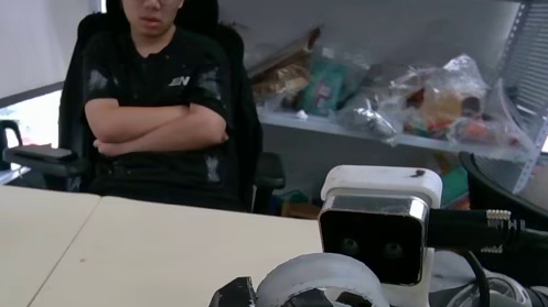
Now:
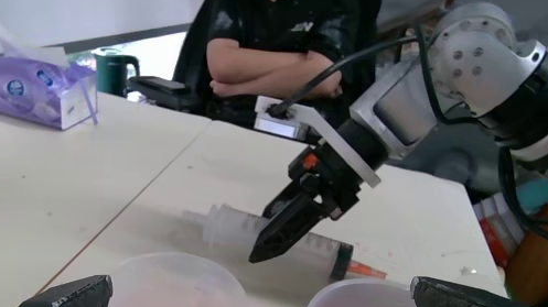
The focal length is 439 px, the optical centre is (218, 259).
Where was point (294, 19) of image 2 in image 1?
[170, 73]
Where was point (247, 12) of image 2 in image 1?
[120, 70]
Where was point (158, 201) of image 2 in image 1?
out of view
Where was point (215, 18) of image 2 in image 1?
[88, 77]
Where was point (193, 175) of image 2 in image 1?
[86, 271]
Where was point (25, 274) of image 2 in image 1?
out of view
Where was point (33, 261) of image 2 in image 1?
out of view
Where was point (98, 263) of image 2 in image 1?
out of view
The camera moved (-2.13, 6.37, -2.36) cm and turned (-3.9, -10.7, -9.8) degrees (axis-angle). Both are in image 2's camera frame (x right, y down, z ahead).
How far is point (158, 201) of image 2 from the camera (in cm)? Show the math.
In image 1: out of view, so can't triangulate
Depth by eye ≈ 46.3 cm
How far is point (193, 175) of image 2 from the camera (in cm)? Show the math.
In image 1: (86, 271)
Lens distortion: small
With the camera's turn undone = (86, 271) rotated by (3.9, 10.7, 9.8) degrees = (173, 226)
Shift in y = 226 - 175 = 51 px
Pixels from centre = 226 - 259 = -33 px
Depth = (focal length × move down - pixels from centre × move ahead) / shift = (439 × 6.37 - (-33) × (-2.36)) / 51 = (2796.43 - 77.88) / 51 = 2718.55 / 51 = 53.3 cm
